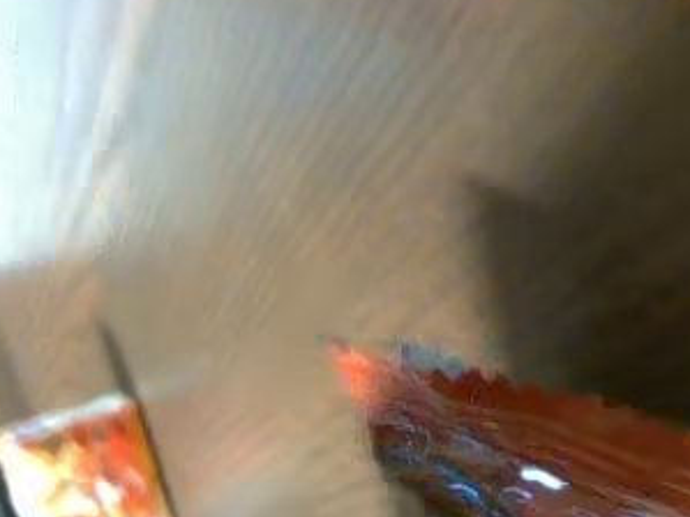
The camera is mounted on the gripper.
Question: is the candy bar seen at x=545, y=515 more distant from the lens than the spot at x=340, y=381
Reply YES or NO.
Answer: NO

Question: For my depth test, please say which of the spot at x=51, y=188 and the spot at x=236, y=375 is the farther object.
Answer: The spot at x=51, y=188 is deeper.

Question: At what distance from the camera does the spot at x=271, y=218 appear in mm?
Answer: Approximately 168 mm.

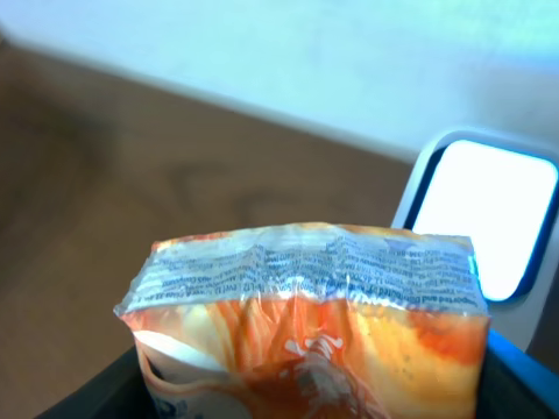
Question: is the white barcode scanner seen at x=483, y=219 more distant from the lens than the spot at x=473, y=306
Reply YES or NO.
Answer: YES

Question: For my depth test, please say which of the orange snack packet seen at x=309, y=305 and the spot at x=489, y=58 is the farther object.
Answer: The spot at x=489, y=58 is deeper.

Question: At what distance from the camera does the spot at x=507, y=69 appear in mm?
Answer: Approximately 210 mm.

